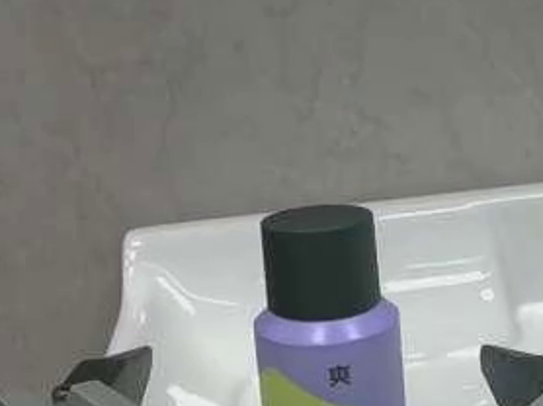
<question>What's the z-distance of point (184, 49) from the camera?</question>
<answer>Depth: 43.5 centimetres.</answer>
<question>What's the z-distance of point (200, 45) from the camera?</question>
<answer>Depth: 43.5 centimetres.</answer>
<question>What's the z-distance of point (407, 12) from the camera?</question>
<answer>Depth: 43.8 centimetres.</answer>
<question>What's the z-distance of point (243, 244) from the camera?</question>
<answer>Depth: 43.7 centimetres.</answer>
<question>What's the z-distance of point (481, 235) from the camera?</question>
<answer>Depth: 43.9 centimetres.</answer>
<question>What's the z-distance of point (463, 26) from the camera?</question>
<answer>Depth: 44.1 centimetres.</answer>
